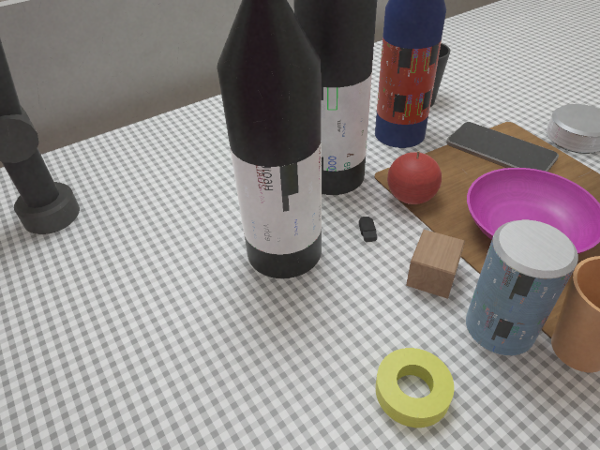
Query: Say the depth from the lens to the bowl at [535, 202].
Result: 0.601 meters
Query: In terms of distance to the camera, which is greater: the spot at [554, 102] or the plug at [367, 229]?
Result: the spot at [554, 102]
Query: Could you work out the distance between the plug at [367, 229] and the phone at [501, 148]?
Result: 0.257 meters
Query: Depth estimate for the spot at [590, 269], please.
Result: 0.427 meters
